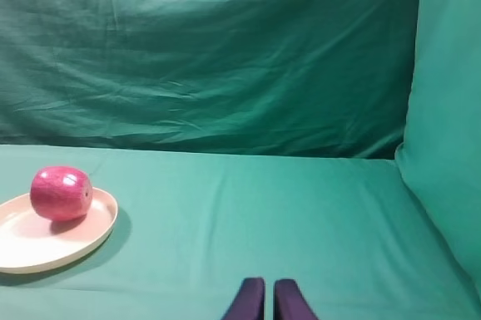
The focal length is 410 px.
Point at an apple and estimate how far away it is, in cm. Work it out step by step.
Pixel: (61, 189)
Endpoints: (61, 166), (61, 221)
Apparent span = 221 - 166 = 55 px
Physical span ≈ 7.5 cm
Distance from the camera = focal length * physical span / apparent span = 410 * 7.5 / 55 = 55.9 cm
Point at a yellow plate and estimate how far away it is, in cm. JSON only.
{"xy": [36, 244], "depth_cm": 55.5}
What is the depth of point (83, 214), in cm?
58.8
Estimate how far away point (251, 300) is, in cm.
10.0
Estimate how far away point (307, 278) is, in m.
0.503
